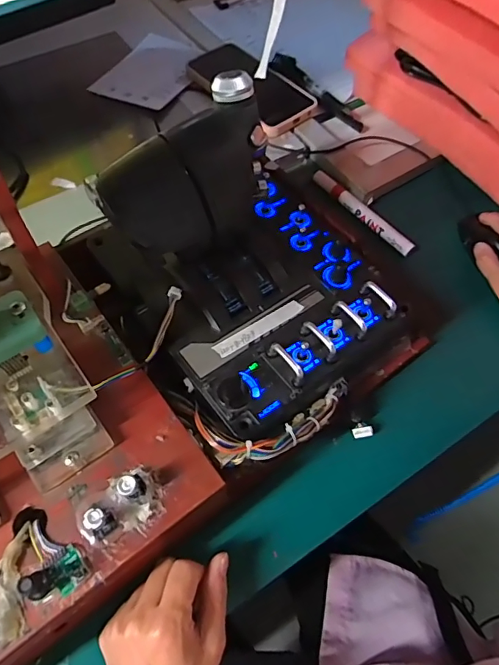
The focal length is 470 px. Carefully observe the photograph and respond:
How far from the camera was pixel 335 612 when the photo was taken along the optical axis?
19.91 inches

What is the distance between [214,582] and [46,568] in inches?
4.11

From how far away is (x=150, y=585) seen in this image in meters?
0.299

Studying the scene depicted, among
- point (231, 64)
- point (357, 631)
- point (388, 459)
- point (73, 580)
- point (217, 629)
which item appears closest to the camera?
point (73, 580)

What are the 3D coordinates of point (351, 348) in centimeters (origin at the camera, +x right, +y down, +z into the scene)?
(7.7, 1.2, 35.5)

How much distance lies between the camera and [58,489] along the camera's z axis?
0.287 meters

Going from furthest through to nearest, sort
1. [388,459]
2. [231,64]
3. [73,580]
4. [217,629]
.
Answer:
[231,64] → [388,459] → [217,629] → [73,580]

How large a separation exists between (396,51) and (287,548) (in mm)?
523

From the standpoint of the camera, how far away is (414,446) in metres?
0.389

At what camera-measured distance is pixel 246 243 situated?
15.40 inches

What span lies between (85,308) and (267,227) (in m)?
0.168

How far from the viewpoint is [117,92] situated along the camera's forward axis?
578 millimetres

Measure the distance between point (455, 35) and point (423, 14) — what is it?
0.143 feet

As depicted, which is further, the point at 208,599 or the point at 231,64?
the point at 231,64

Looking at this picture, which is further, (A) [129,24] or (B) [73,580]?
(A) [129,24]

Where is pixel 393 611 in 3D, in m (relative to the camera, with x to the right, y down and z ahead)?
(0.154, 0.298, 0.498)

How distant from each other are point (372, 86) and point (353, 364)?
1.279 feet

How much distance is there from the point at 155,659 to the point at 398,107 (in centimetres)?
59.0

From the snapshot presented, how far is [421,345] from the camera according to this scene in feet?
1.381

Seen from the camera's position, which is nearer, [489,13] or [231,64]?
[489,13]

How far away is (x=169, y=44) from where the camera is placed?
2.099 feet

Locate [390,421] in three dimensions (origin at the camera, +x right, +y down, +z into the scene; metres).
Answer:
(0.119, 0.076, 0.395)

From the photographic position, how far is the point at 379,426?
0.391m
